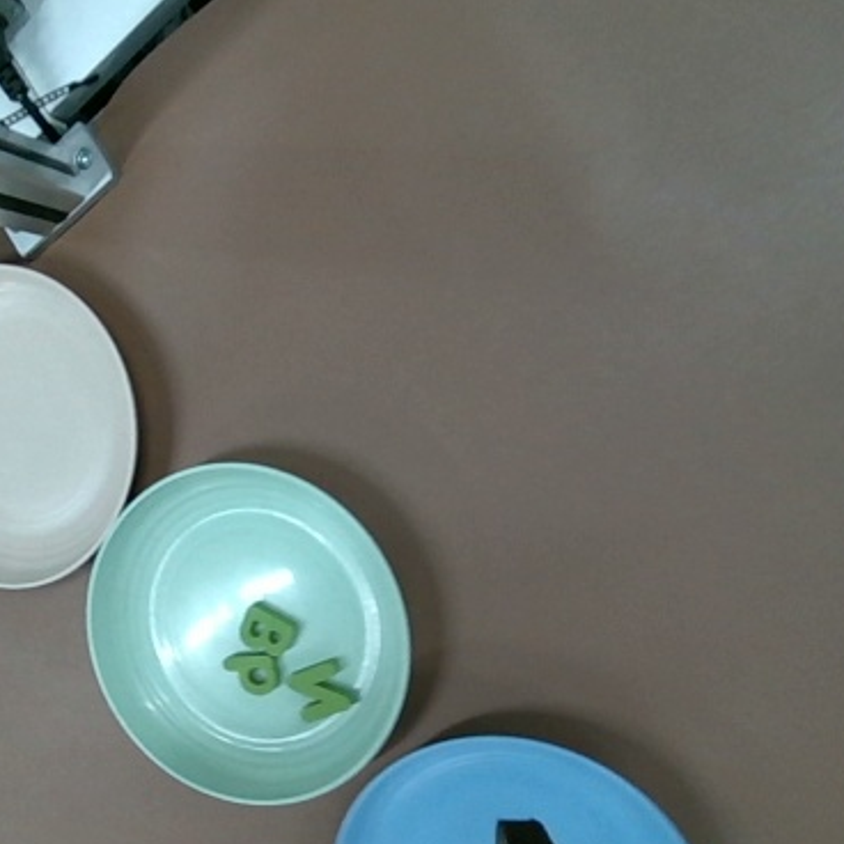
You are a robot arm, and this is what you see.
Q: Determine whether the green plate seen at (248, 622) is wider than 9 cm.
A: Yes.
Q: how far away is the green plate seen at (248, 622) from the camera in this shot
A: About 51.4 cm.
